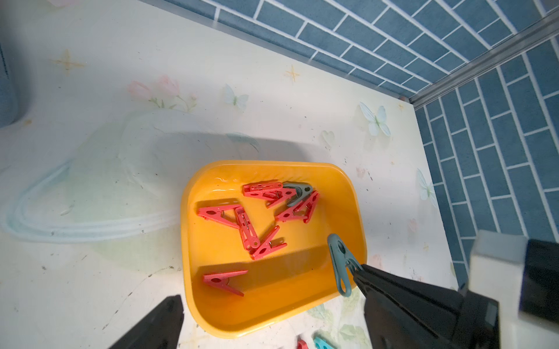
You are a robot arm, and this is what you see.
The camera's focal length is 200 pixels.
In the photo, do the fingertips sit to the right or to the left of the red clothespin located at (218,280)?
right
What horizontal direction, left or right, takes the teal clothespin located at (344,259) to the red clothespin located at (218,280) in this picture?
left
